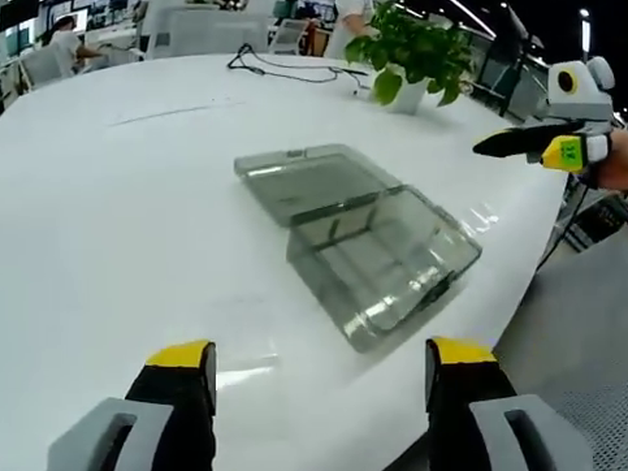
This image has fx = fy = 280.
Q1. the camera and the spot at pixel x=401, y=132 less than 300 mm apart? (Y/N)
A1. N

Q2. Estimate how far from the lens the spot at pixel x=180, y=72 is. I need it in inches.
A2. Close to 24.5 in.

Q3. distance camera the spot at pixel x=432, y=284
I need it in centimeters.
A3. 25.8 cm, roughly.

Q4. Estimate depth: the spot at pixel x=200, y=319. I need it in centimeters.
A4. Estimated at 18.8 cm.

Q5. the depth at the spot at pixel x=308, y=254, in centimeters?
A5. Looks like 20.3 cm.

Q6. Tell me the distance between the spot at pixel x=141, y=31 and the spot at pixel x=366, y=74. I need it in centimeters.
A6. I get 165.2 cm.

